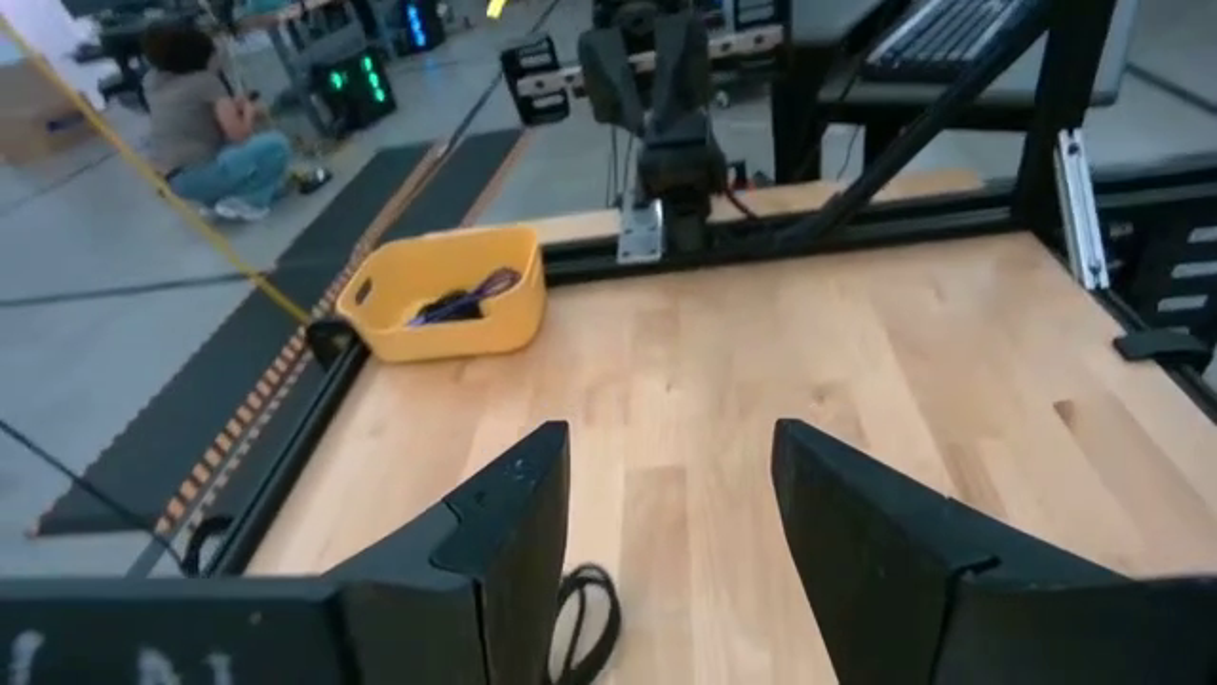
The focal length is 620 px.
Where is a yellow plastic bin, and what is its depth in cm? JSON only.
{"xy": [421, 267], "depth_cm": 71.5}
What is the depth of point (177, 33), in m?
3.128
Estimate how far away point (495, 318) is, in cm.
60.4
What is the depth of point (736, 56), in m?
0.393
